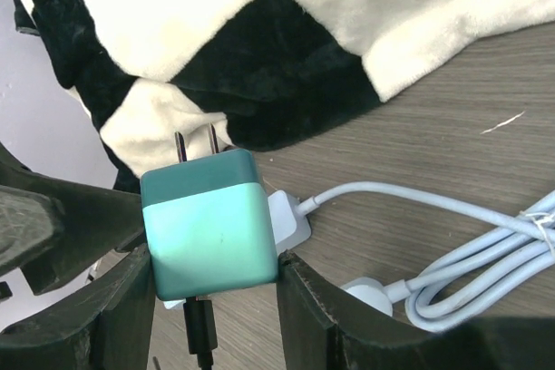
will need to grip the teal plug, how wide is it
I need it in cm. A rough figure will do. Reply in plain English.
Approximately 4 cm.
